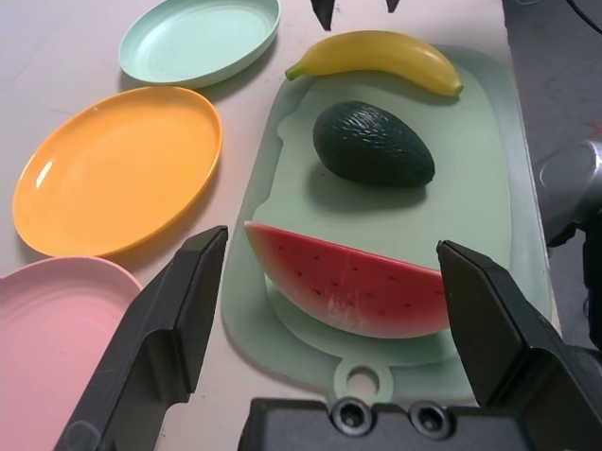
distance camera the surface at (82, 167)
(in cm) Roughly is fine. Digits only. 38
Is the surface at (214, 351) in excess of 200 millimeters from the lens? Yep.
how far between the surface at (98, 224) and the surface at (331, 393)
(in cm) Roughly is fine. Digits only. 25
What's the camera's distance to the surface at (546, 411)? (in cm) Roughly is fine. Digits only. 8
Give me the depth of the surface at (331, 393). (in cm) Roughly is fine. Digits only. 23
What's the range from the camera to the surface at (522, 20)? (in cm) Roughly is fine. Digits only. 159
